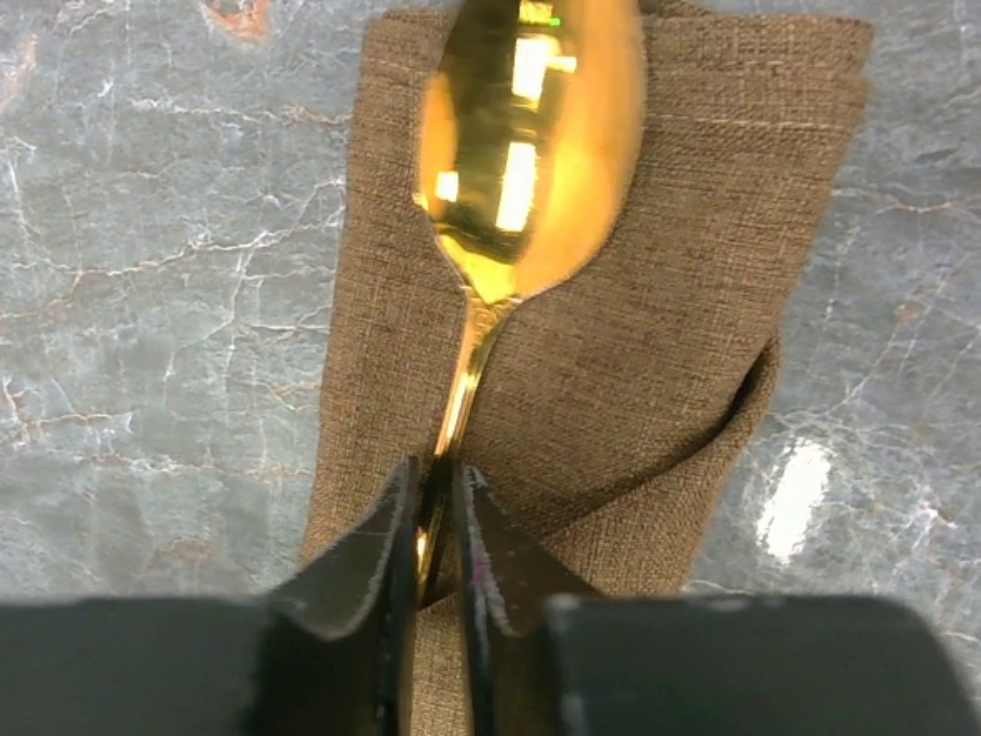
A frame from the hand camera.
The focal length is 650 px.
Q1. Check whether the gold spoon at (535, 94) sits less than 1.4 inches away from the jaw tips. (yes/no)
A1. no

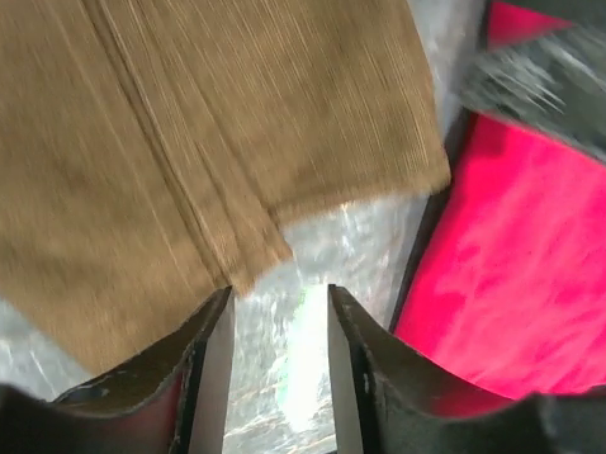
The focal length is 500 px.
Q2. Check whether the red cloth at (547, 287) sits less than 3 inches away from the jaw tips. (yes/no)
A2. no

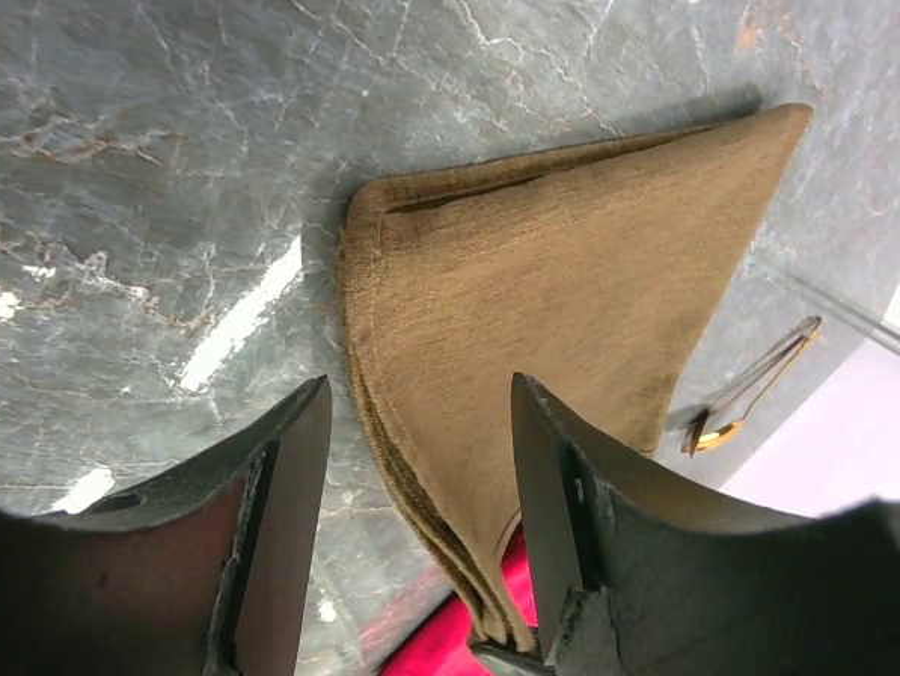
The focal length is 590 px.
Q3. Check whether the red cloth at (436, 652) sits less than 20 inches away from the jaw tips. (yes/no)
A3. yes

